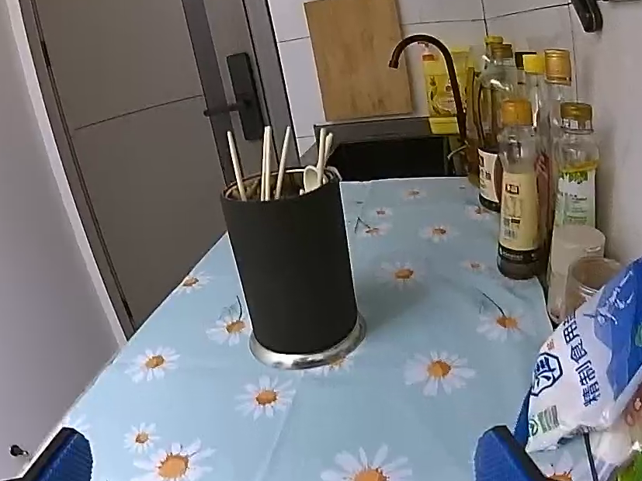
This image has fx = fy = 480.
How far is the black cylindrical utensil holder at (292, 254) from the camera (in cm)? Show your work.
True size ≈ 10.0 cm
Edges: (240, 281), (350, 262)
Size in the image = √((350 − 240)² + (281 − 262)²) = 112 px
Distance from the camera = focal length × true size ÷ size in the image = 480 × 10.0 ÷ 112 = 42.9 cm
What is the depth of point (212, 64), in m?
1.34
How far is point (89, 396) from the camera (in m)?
0.46
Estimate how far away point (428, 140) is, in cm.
118.6
